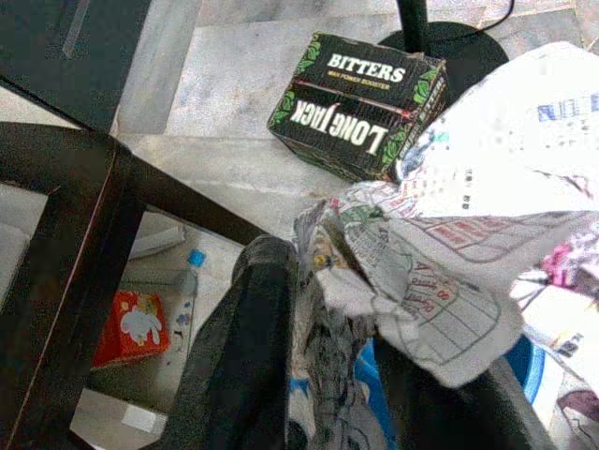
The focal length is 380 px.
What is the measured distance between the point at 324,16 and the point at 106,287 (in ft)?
2.286

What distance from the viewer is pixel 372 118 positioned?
542 millimetres

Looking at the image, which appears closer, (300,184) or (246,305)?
(246,305)

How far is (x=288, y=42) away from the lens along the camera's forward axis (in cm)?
80.3

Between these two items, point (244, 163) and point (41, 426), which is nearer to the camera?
point (41, 426)

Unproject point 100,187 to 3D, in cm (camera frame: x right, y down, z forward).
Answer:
(-16.6, -2.9, 31.6)

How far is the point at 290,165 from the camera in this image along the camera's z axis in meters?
0.741

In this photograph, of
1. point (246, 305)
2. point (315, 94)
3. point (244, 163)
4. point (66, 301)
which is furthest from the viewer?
point (244, 163)

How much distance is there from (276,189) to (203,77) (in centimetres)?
33.1

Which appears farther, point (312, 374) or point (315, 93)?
point (315, 93)

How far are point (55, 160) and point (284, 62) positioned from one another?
0.567m

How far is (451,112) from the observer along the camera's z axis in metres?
0.094

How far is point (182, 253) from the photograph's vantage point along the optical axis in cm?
76.7

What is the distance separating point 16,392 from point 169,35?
0.849 meters

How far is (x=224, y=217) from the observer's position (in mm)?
517

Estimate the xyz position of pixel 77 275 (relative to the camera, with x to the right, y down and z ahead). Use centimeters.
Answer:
(-18.0, 4.3, 30.7)

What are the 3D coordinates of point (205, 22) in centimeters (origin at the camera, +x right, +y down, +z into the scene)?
(-21.9, -46.3, 88.2)

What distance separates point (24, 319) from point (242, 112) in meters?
0.596

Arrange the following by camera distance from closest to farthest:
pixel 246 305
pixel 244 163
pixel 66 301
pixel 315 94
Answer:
pixel 246 305, pixel 66 301, pixel 315 94, pixel 244 163

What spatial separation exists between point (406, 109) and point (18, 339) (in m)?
0.497

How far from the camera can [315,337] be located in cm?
8.8

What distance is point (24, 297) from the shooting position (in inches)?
11.91

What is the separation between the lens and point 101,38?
0.840m
